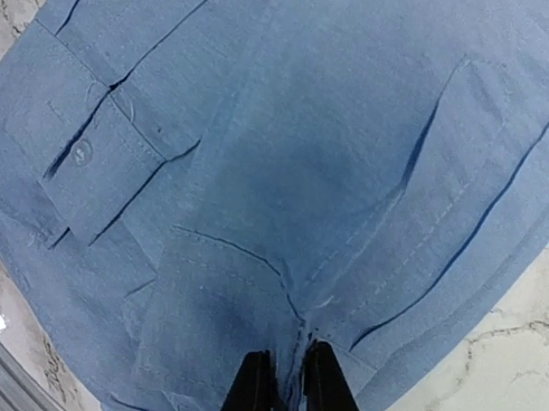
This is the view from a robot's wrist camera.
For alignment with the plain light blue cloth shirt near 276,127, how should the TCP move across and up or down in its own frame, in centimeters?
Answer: Right by 0.1 centimeters, then up by 3.9 centimeters
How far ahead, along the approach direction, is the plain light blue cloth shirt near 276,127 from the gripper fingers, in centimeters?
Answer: 7.8 centimeters
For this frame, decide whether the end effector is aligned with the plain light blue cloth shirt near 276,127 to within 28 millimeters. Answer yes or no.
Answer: No
